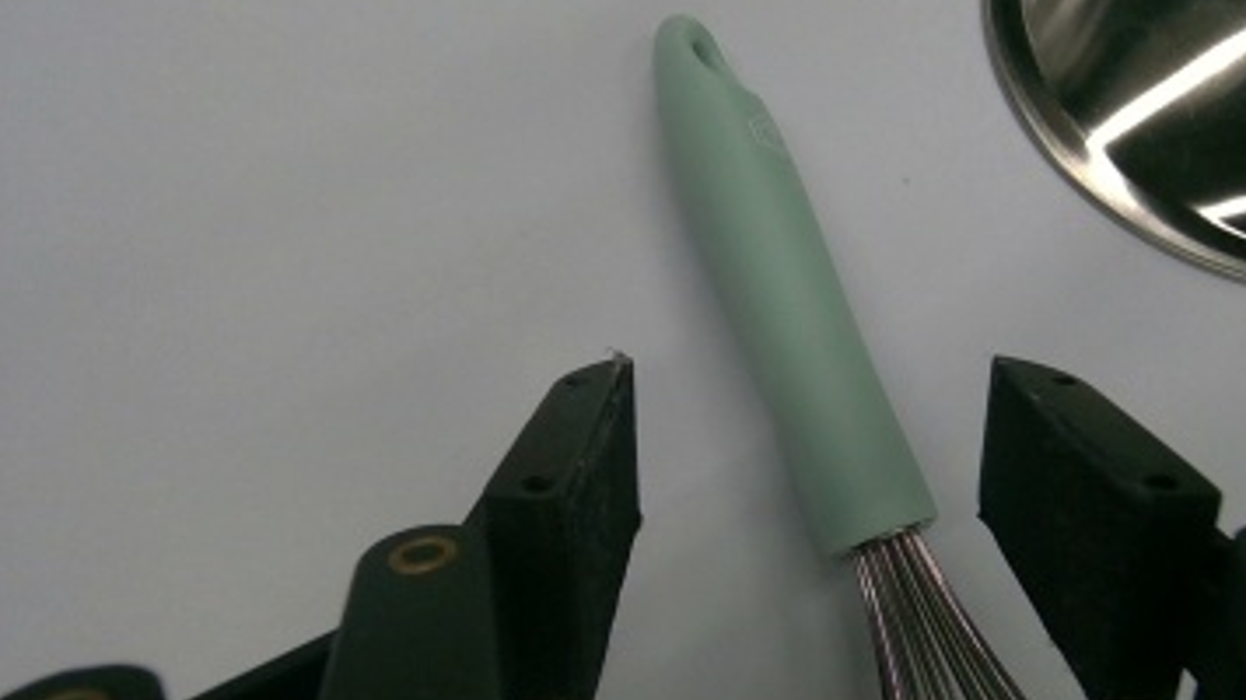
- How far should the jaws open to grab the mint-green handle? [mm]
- 22 mm
